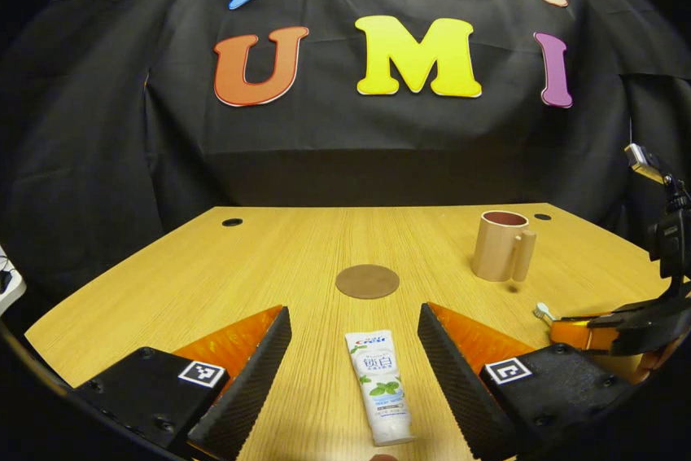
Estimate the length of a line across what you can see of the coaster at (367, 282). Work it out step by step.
Actual size ≈ 9.1 cm
Opposite edges: (334, 281), (399, 281)
Size in pixels = 399 − 334 = 65 px
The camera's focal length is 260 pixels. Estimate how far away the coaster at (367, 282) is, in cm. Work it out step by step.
Depth = focal length × actual size ÷ size in pixels = 260 × 9.1 ÷ 65 = 36.4 cm
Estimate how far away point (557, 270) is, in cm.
32.8
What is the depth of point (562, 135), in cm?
59.9
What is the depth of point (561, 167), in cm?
63.0
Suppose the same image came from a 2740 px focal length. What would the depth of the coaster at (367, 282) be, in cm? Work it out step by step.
Depth = focal length × actual size ÷ size in pixels = 2740 × 9.1 ÷ 65 = 383.6 cm
